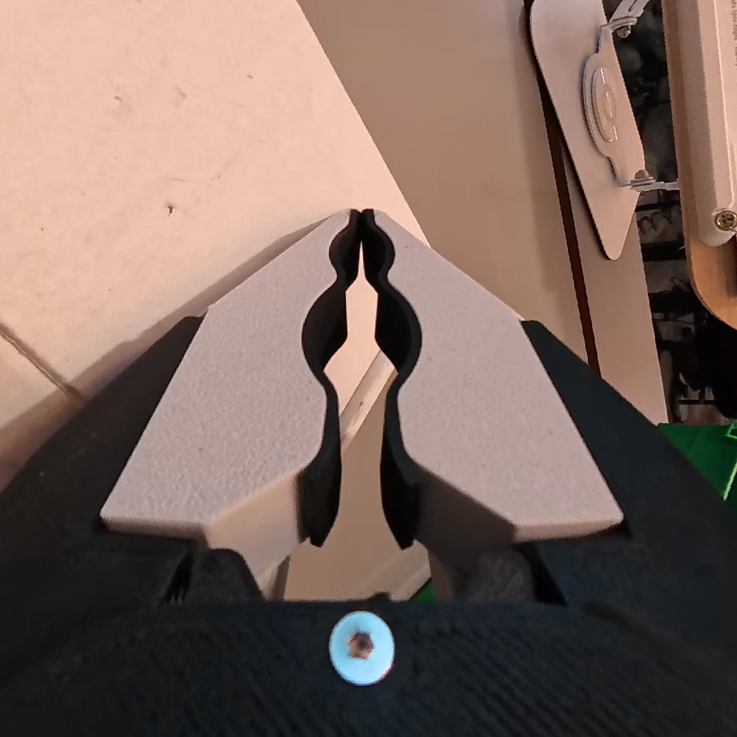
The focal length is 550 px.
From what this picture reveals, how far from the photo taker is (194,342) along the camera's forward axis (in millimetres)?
90

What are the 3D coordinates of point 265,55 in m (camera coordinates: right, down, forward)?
(-0.025, -0.077, 0.122)

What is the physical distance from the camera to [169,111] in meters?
0.106

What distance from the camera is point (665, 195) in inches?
101.56

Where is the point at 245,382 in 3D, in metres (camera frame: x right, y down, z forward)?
(-0.019, 0.001, 0.084)

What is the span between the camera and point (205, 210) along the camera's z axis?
0.375 ft

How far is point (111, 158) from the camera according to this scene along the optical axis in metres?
0.098

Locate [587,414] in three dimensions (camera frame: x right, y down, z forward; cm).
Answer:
(3.0, 0.5, 8.0)

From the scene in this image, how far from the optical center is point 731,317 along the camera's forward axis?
0.335 m

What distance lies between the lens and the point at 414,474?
0.242 ft

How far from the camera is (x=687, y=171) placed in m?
0.316

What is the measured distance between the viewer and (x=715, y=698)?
0.176ft

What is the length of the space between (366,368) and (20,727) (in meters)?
0.113
